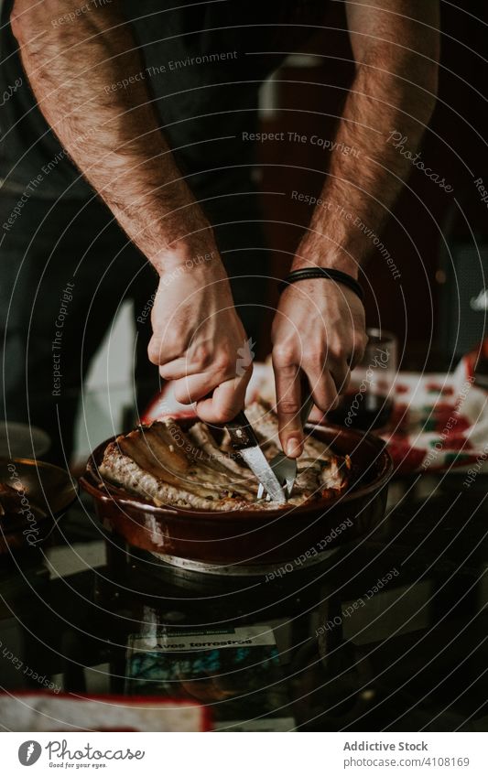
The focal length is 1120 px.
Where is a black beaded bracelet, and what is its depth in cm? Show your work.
Pixel: (323, 275)
Edge pixels: (287, 275), (360, 284)
Span in pixels = √((360 − 287)² + (284 − 275)²) = 74 px
Physical span ≈ 8.3 cm
Distance from the camera = focal length × physical span / span in pixels = 1120 × 8.3 / 74 = 125.6 cm
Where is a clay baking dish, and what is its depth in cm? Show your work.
Pixel: (250, 524)
Edge pixels: (107, 527), (384, 500)
Span in pixels = √((384 − 107)² + (527 − 500)²) = 278 px
Physical span ≈ 25.2 cm
Distance from the camera = focal length × physical span / span in pixels = 1120 × 25.2 / 278 = 101.5 cm
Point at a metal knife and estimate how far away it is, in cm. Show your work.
Pixel: (254, 456)
Edge pixels: (233, 419), (281, 501)
Span in pixels = √((281 − 233)² + (501 − 419)²) = 95 px
Physical span ≈ 9.8 cm
Distance from the camera = focal length × physical span / span in pixels = 1120 × 9.8 / 95 = 115.5 cm
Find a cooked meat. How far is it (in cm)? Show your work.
Pixel: (211, 468)
Edge pixels: (103, 460), (346, 473)
Span in pixels = √((346 − 103)² + (473 − 460)²) = 243 px
Physical span ≈ 24.8 cm
Distance from the camera = focal length × physical span / span in pixels = 1120 × 24.8 / 243 = 114.3 cm
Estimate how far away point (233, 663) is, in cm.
97.7
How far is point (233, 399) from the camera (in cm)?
114.9
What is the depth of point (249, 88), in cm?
147.2
